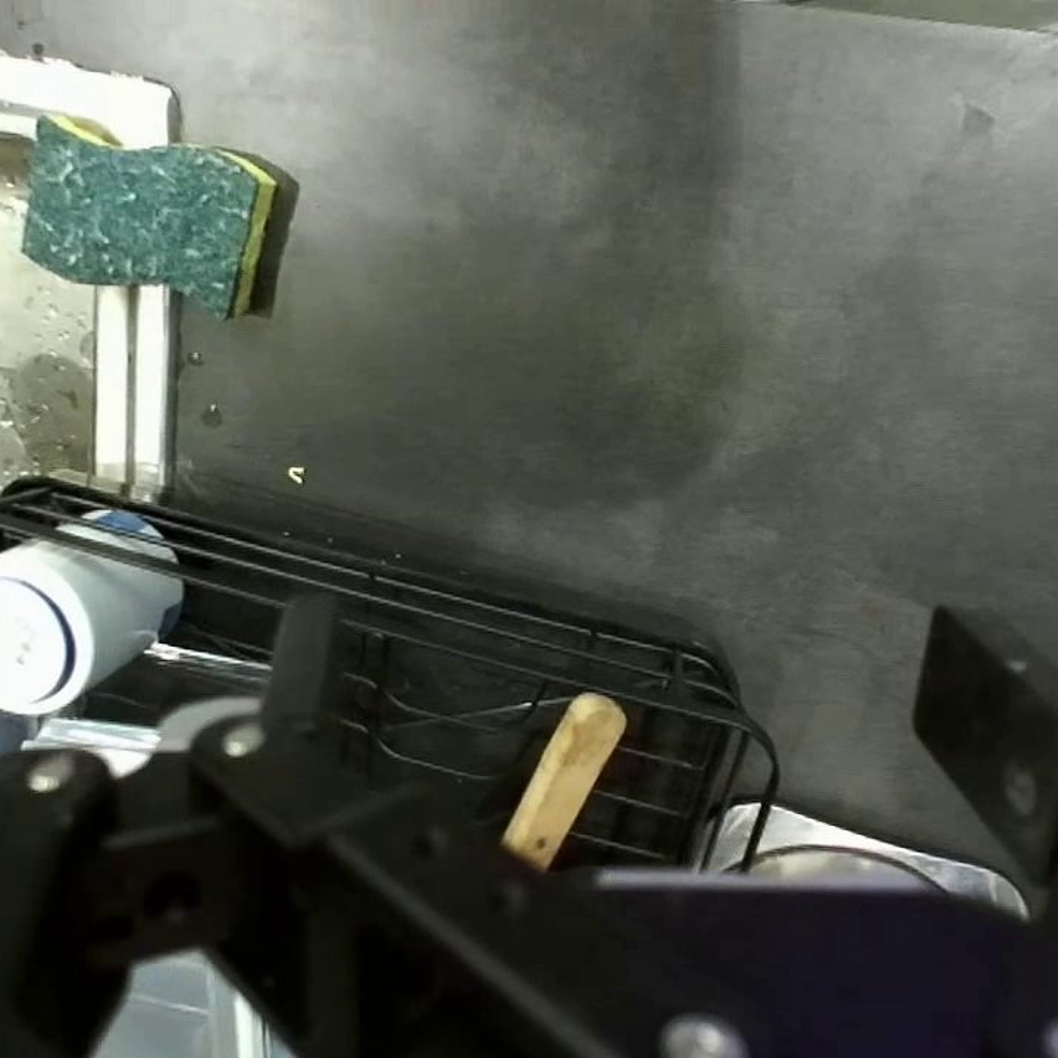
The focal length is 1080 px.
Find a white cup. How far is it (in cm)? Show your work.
Location: (56, 612)
Edge pixels: (34, 714), (77, 551)
Size in pixels = √((77 − 34)² + (714 − 551)²) = 169 px
Physical size ≈ 7.2 cm
Depth = focal length × physical size / size in pixels = 1080 × 7.2 / 169 = 46.0 cm
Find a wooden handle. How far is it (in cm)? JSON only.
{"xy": [585, 739], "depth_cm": 49.1}
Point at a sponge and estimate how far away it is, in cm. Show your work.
Location: (147, 215)
Edge pixels: (31, 193), (264, 242)
Size in pixels = √((264 − 31)² + (242 − 193)²) = 238 px
Physical size ≈ 11.1 cm
Depth = focal length × physical size / size in pixels = 1080 × 11.1 / 238 = 50.4 cm
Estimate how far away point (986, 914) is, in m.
0.09
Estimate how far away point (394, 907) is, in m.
0.09
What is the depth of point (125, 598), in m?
0.48
